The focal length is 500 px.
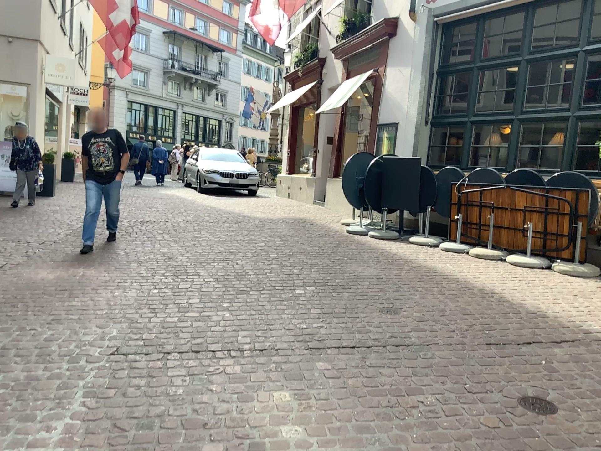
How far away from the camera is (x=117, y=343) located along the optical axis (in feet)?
10.2

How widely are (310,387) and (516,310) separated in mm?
2177

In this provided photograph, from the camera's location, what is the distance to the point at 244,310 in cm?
383

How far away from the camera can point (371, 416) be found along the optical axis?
7.82 feet

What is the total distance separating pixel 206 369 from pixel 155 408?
1.53 ft

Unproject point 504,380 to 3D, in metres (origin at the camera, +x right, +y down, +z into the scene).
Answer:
(1.16, 0.86, 2.77)

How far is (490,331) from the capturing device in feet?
11.6

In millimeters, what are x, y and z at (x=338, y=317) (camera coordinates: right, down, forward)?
(317, 683, 3740)

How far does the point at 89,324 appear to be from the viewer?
11.2 feet

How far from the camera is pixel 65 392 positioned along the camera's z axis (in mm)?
2521

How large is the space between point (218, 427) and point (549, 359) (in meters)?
2.08

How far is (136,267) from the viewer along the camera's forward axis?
4.89 m

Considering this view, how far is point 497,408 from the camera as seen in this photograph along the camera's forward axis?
2.47 meters

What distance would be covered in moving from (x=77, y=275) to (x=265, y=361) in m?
2.46

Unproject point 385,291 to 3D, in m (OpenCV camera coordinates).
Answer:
(0.79, 0.58, 4.45)

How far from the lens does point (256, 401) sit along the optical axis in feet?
8.18

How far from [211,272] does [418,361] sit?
2463 millimetres
